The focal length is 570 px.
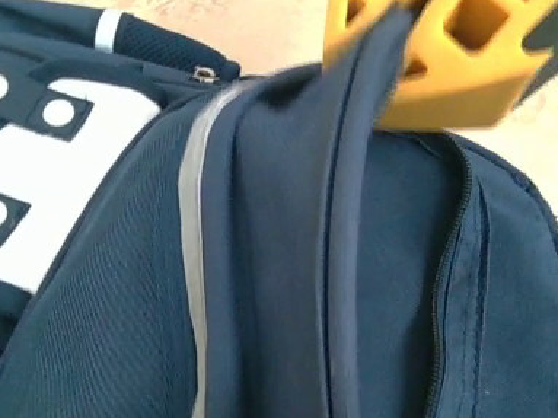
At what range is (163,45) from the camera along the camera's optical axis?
12.58 inches

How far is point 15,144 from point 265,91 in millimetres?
163

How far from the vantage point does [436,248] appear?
0.700 feet

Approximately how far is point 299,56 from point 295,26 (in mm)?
30

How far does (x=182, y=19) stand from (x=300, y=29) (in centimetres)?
9.1

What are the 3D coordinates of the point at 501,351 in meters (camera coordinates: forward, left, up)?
(0.200, -0.078, -0.050)

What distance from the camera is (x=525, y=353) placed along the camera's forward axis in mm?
201

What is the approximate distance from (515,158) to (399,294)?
0.883 feet

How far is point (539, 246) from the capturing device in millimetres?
219

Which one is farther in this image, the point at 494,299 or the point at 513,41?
the point at 494,299

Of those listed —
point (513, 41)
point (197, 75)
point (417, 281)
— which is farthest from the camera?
point (197, 75)

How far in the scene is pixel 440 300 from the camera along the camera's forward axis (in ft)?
0.656

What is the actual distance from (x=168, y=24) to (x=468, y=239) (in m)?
0.301

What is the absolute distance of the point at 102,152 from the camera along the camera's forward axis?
0.250 meters

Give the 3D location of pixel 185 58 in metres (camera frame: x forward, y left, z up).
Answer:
(0.321, 0.052, 0.082)

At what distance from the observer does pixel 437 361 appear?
190mm

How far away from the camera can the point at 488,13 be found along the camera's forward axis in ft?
0.365

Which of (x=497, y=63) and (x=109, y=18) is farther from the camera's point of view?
(x=109, y=18)

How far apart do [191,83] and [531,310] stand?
191mm

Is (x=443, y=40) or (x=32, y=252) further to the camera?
(x=32, y=252)

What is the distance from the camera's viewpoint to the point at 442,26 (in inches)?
4.39

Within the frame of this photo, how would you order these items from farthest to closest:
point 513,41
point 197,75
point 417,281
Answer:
point 197,75
point 417,281
point 513,41

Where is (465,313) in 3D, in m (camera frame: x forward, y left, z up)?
(0.204, -0.066, -0.037)
